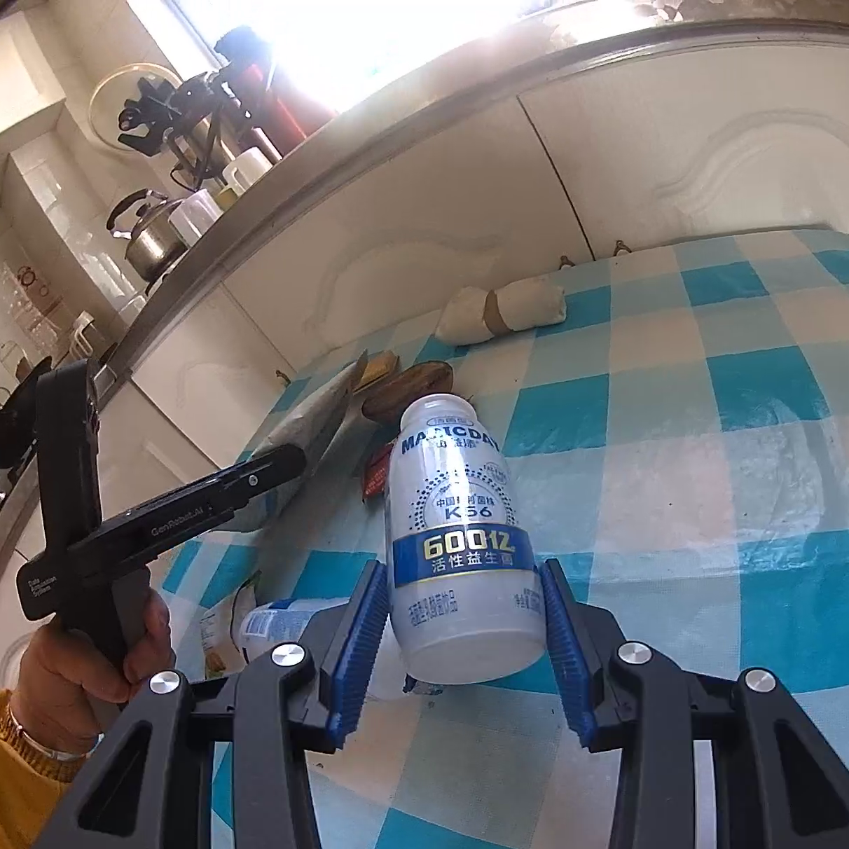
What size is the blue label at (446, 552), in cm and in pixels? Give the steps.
Real span ≈ 3.6 cm
Opposite edges: (393, 559), (530, 543)
Span in pixels = √((530 - 393)² + (559 - 543)²) = 138 px
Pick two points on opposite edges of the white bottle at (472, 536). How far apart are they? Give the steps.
Real span ≈ 3.6 cm
Opposite edges: (387, 545), (524, 531)
Span in pixels = √((524 - 387)² + (545 - 531)²) = 138 px
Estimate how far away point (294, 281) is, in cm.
42.7
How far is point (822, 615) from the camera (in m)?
0.10
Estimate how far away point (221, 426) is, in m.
0.70
